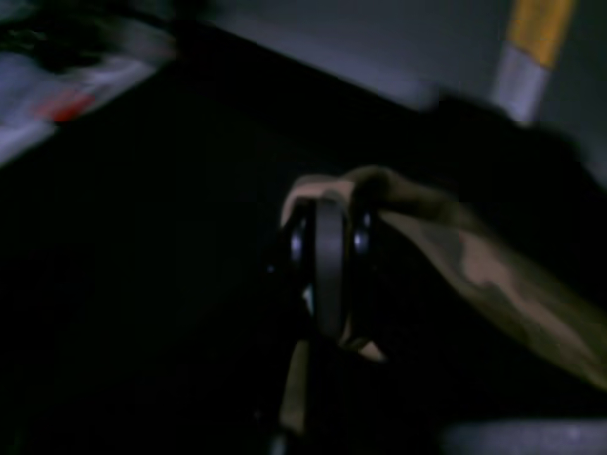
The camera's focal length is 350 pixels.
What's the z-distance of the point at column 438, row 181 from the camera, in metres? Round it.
Maybe 0.45 metres.
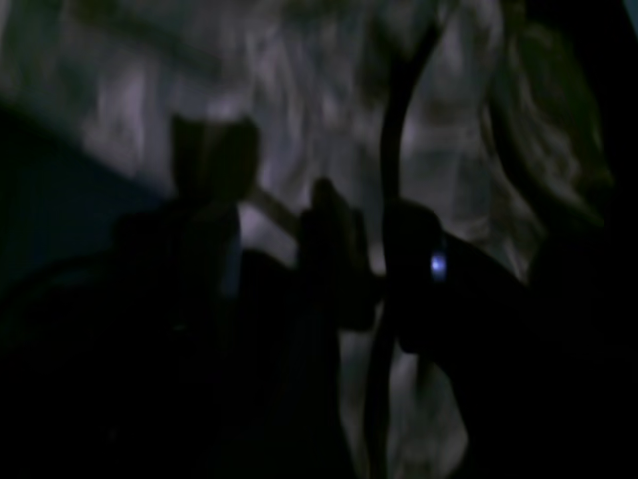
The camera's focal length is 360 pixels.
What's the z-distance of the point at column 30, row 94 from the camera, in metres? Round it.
Maybe 0.13 metres.
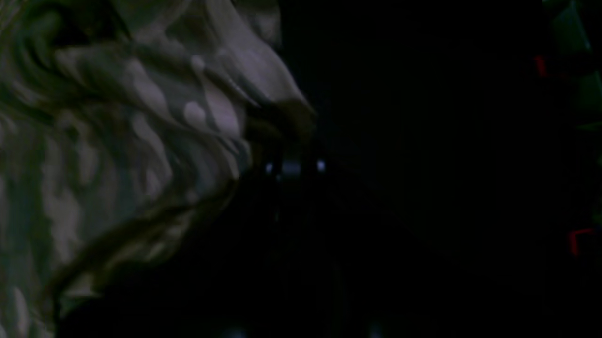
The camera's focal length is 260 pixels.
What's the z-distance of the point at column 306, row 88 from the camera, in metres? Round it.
Maybe 0.22 metres.
